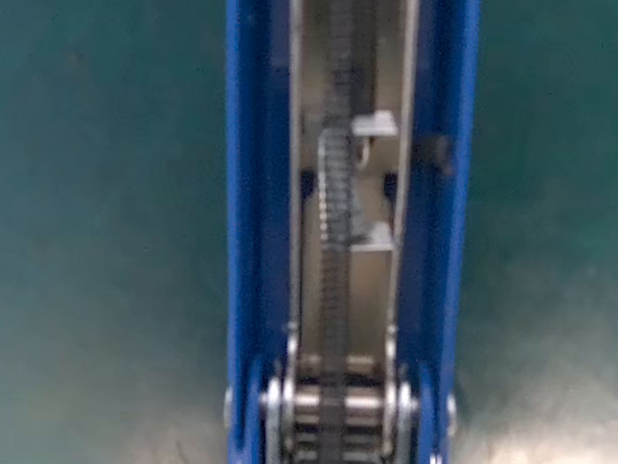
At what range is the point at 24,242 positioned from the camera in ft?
0.336

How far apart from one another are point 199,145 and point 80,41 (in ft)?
0.072

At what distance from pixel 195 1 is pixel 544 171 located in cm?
5.4

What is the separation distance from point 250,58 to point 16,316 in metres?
0.055

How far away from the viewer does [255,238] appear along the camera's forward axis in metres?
0.095

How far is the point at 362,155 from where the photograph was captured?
8.4cm

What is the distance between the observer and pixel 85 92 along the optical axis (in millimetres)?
95

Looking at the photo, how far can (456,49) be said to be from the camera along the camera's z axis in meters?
0.085

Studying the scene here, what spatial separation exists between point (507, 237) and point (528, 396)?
24 mm

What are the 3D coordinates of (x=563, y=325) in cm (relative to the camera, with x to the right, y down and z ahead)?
(3.8, 1.3, 9.6)

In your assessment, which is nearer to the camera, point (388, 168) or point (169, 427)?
point (388, 168)

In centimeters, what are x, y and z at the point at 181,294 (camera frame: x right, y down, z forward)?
(-2.0, 0.9, 10.2)

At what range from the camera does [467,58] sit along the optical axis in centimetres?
8.4

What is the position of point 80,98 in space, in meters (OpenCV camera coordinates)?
(-0.034, -0.018, 0.095)

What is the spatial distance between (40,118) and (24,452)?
0.176 feet

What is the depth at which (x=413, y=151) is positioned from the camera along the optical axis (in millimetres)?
89

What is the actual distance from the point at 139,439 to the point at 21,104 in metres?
0.054

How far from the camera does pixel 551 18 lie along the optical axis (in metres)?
0.085

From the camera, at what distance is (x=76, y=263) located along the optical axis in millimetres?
102
